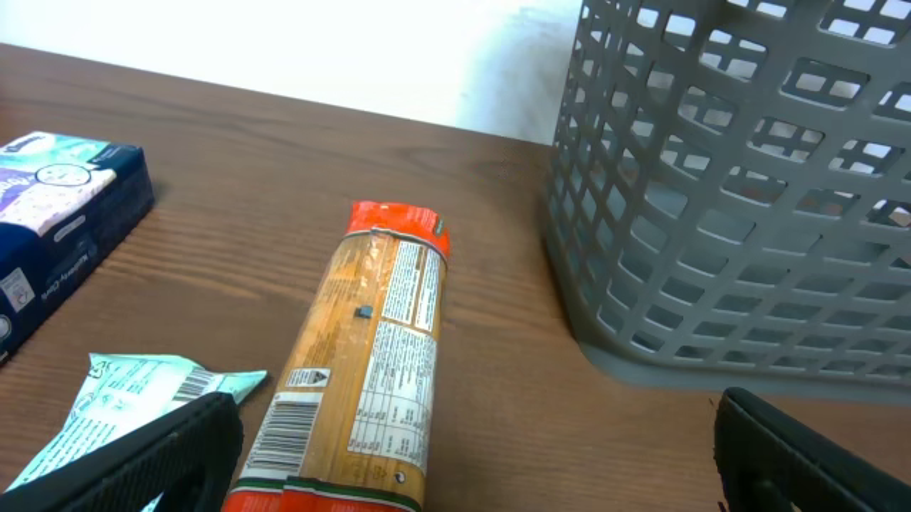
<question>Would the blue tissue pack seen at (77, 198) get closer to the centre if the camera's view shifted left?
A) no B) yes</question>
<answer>B</answer>
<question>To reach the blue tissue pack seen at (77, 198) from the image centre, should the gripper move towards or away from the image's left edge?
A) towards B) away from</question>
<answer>A</answer>
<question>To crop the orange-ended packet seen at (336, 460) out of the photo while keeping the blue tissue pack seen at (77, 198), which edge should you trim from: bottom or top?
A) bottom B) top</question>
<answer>A</answer>
